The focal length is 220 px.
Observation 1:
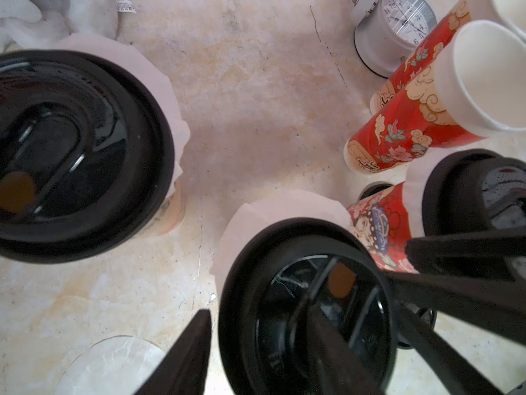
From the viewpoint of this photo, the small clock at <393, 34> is 328 millimeters away.
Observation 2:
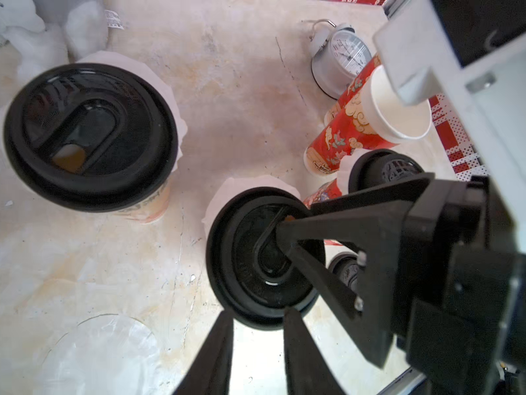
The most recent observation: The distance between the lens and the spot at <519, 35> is 63 millimeters.
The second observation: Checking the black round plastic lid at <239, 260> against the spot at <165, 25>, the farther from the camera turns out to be the spot at <165, 25>.
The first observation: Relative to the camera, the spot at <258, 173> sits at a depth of 297 millimeters.
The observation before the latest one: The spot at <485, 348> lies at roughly 322 millimeters from the camera.
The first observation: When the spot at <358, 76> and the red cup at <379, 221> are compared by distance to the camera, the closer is the red cup at <379, 221>.
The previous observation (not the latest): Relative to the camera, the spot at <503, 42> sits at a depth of 189 millimeters.
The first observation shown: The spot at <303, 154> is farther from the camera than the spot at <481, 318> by 244 millimeters.
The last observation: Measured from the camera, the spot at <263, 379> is 294 millimeters away.
